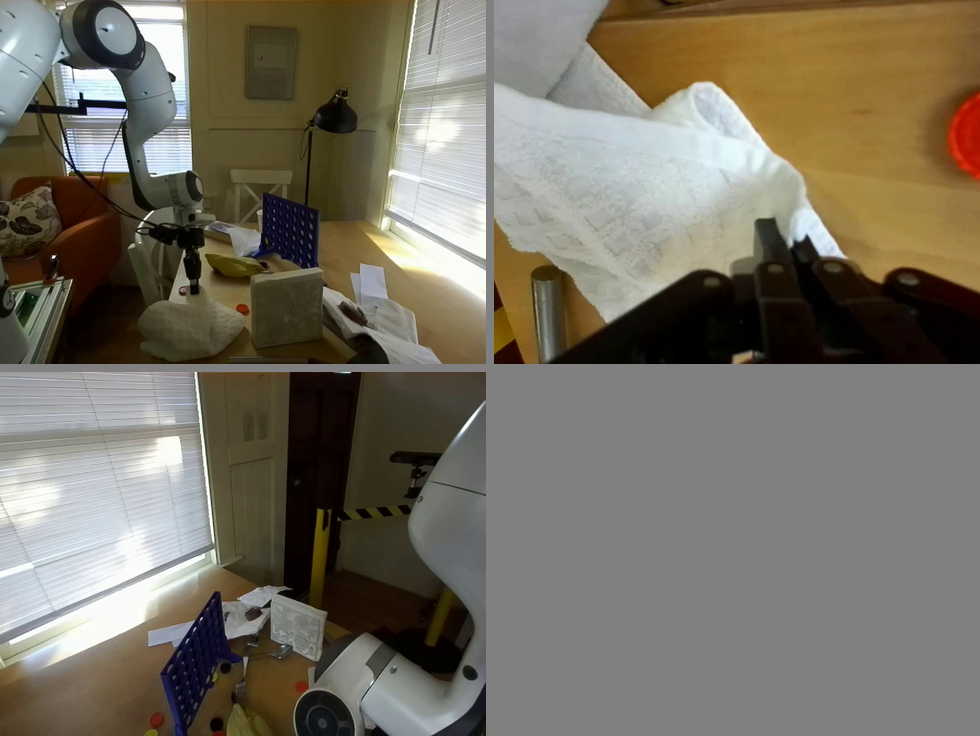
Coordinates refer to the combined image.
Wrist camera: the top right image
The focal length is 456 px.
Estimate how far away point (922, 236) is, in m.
0.17
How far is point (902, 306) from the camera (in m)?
0.10
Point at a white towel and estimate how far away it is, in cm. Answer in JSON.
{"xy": [635, 195], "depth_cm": 19.4}
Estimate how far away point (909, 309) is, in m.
0.11
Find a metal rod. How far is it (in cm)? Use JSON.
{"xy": [548, 313], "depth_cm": 33.8}
